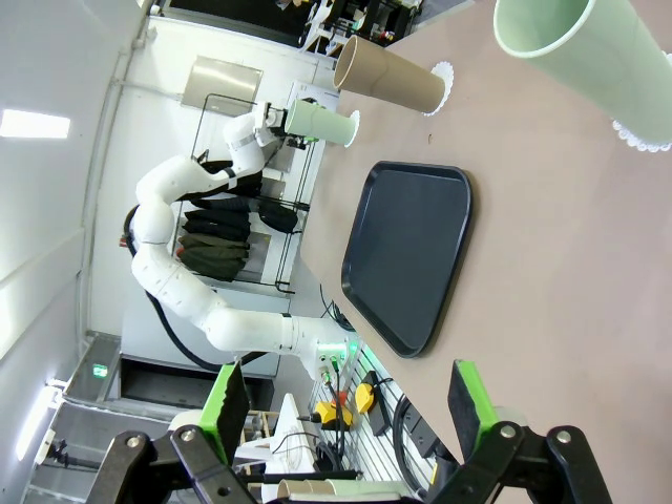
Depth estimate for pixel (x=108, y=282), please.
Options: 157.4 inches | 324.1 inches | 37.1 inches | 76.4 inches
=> 157.4 inches
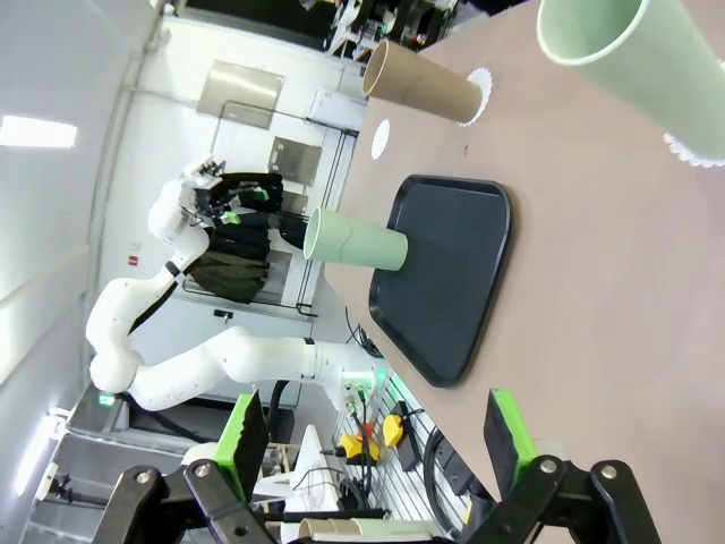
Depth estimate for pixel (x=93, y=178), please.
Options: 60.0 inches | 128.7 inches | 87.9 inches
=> 128.7 inches
